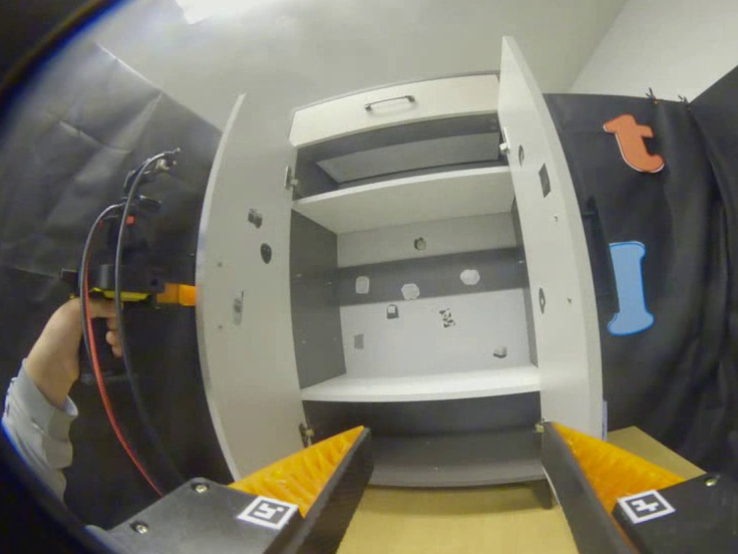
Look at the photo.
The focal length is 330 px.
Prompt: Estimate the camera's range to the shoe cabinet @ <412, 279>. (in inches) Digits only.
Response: 34.1

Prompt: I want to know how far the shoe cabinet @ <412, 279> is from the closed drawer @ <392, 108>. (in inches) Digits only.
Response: 19.7

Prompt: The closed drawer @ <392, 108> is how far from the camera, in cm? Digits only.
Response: 63.6

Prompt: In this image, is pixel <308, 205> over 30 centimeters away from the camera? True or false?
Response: True

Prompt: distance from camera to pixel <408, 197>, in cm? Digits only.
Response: 68.3

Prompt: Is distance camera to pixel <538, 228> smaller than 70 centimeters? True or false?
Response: True

